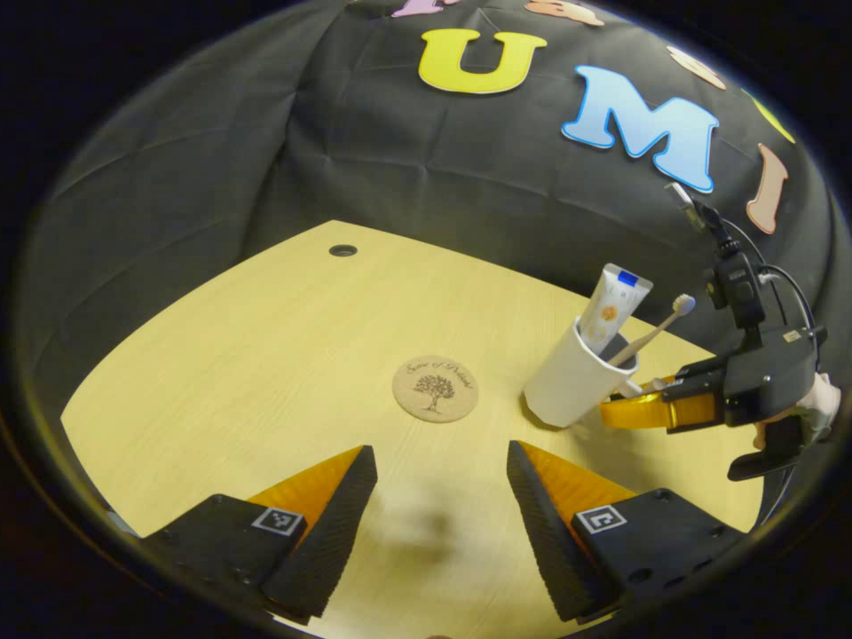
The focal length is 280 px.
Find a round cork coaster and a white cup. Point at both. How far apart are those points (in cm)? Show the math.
Round cork coaster: at (436, 384), depth ≈ 29.6 cm
White cup: at (578, 380), depth ≈ 23.5 cm
Difference in the image plane ≈ 13.3 cm
Depth difference = 29.6 - 23.5 = 6.1 cm
Distance = √(difference in the image plane² + depth difference²) = √(13.3² + 6.1²) = 14.6 cm
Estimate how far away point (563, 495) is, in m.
0.086
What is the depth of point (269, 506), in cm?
7.0
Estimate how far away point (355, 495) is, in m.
0.101
